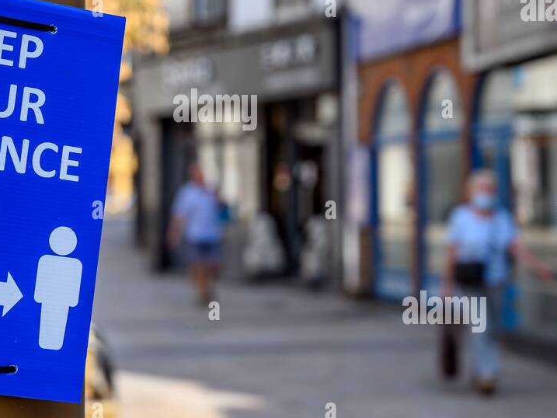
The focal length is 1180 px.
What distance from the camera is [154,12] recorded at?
8.84 meters

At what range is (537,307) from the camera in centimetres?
1234

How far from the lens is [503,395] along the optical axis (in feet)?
32.5

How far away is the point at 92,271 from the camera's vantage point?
1.74 metres

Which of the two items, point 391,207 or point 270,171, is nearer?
point 391,207

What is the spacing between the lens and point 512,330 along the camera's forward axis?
12624mm

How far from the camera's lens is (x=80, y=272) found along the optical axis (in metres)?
1.73

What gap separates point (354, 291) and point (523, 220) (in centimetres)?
505

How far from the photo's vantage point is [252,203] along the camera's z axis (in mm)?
21265

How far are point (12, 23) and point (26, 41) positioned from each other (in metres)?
0.03

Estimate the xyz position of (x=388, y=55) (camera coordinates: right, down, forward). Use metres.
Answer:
(1.52, -2.13, 16.47)

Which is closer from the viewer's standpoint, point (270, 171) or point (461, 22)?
point (461, 22)

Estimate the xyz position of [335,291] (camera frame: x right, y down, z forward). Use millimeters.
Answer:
(876, 1263, 18291)

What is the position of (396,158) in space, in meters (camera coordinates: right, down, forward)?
(1.64, -0.71, 16.60)

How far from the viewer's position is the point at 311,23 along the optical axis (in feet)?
61.2

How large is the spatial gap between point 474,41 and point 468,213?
422 centimetres

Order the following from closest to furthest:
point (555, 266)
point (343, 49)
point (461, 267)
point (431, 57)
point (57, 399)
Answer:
point (57, 399)
point (461, 267)
point (555, 266)
point (431, 57)
point (343, 49)

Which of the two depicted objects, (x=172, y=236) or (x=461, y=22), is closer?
(x=461, y=22)

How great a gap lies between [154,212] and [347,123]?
5.72 metres

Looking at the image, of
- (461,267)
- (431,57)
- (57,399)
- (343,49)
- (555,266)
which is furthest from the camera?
(343,49)

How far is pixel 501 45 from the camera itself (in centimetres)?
1280

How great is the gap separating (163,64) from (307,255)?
6.78m

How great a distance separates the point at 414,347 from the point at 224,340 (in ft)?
6.73
